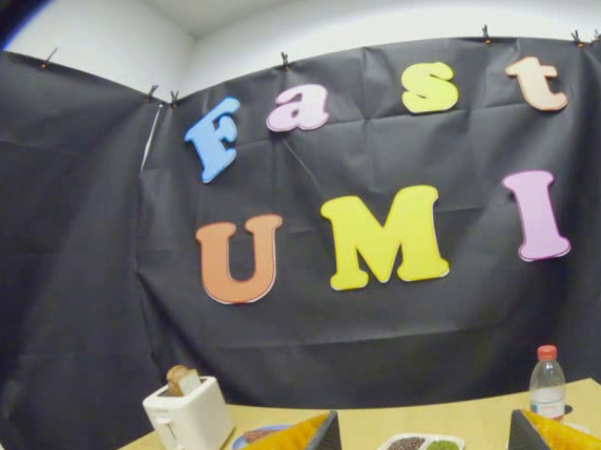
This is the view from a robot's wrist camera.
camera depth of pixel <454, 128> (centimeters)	100.4
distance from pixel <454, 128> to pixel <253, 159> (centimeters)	70.7
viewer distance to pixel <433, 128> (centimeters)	102.5
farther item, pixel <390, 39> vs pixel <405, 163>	pixel <390, 39>
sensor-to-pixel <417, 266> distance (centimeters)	92.5
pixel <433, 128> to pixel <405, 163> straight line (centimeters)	17.7
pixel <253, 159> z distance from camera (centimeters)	122.2
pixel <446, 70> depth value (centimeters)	108.3
